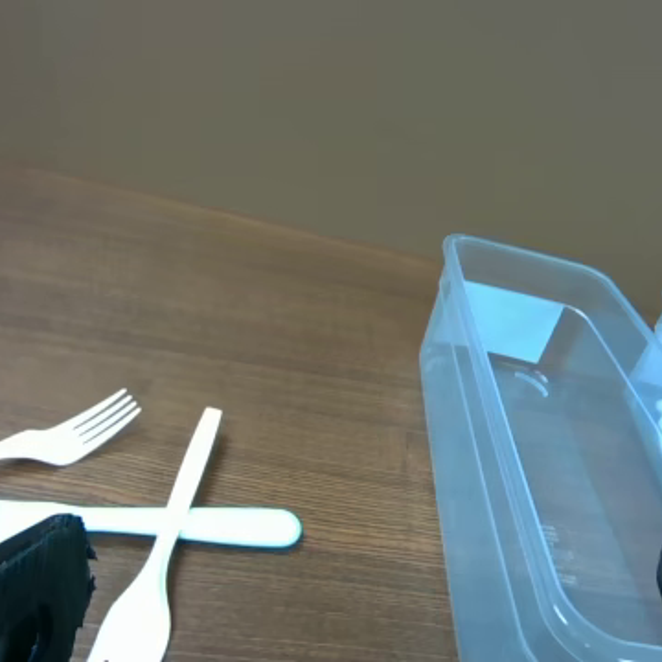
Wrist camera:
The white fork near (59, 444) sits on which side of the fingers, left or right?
left
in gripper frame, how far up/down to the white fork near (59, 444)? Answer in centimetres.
11.2 centimetres down
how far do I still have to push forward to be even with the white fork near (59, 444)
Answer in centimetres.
approximately 17.5 centimetres
